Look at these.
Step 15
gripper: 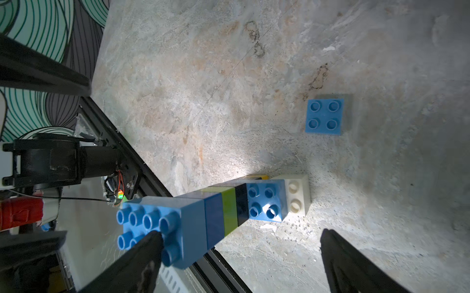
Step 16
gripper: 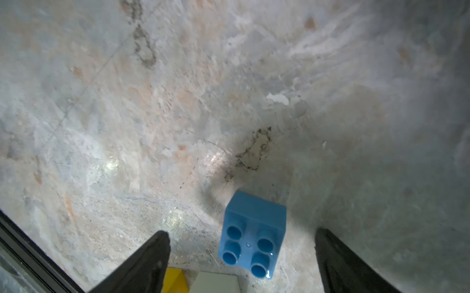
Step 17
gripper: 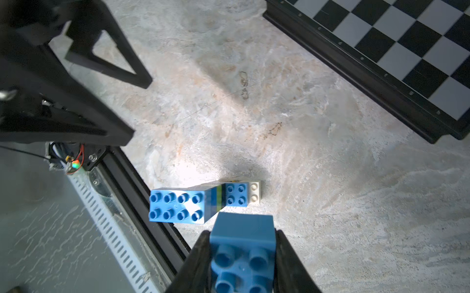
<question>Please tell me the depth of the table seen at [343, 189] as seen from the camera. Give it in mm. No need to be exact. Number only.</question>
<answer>267</answer>
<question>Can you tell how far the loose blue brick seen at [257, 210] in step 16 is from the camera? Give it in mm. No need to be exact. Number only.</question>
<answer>90</answer>
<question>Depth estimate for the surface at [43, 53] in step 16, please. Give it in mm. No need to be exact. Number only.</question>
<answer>112</answer>
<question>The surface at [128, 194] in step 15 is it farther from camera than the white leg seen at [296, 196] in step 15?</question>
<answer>yep</answer>
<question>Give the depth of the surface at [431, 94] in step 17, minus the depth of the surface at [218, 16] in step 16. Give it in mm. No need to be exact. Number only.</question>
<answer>142</answer>
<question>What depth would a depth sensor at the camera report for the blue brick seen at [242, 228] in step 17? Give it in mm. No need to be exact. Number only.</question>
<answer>85</answer>
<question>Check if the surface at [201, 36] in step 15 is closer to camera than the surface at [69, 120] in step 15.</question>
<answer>yep</answer>
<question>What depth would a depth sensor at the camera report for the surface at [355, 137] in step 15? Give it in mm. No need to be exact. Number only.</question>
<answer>161</answer>
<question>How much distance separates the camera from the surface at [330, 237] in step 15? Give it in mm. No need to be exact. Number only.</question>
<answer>92</answer>
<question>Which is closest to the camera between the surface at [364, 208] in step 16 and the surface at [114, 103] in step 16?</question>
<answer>surface at [364, 208] in step 16</answer>
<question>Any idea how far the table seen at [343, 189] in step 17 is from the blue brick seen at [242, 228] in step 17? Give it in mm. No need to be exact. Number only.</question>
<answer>248</answer>
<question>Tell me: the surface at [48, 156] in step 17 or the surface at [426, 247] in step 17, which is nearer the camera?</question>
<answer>surface at [426, 247] in step 17</answer>
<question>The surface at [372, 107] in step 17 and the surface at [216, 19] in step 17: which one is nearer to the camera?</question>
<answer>surface at [372, 107] in step 17</answer>
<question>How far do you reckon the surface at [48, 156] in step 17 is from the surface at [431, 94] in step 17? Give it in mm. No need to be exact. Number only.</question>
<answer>699</answer>
